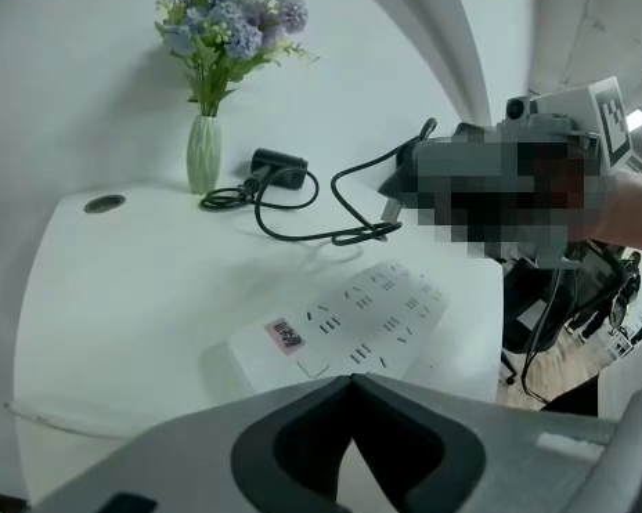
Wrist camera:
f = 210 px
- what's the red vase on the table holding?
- The vase is pale green, not red, and it holds bluish-purple flowers with green leaves.
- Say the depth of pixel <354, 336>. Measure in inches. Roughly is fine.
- The depth is 5 inches.
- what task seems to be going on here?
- Someone seems to be using hand-held grippers to handle a black cable and its plug near a white power strip.
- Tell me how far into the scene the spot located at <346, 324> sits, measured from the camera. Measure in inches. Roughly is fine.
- Depth: 6 inches.
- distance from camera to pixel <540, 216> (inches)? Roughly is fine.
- Around 4 inches.
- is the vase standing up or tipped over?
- standing upright
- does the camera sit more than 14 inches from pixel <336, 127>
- Yes.
